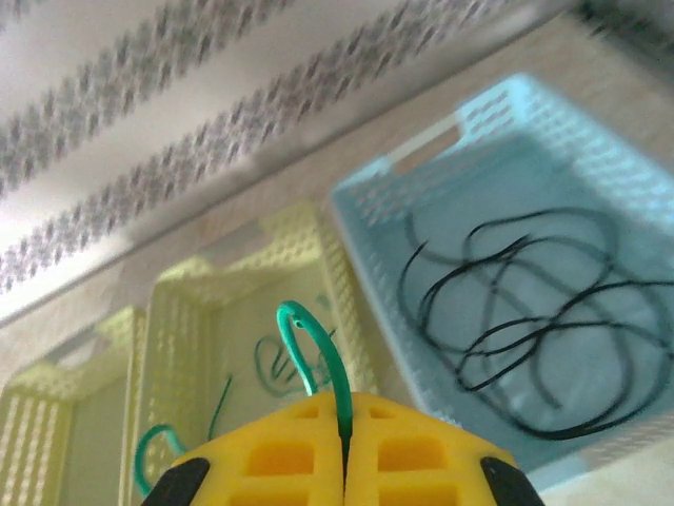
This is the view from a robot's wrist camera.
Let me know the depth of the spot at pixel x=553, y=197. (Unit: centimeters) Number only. 37.8
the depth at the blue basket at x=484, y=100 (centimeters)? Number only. 37.9
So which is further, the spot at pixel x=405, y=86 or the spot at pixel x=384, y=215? spot at pixel x=405, y=86
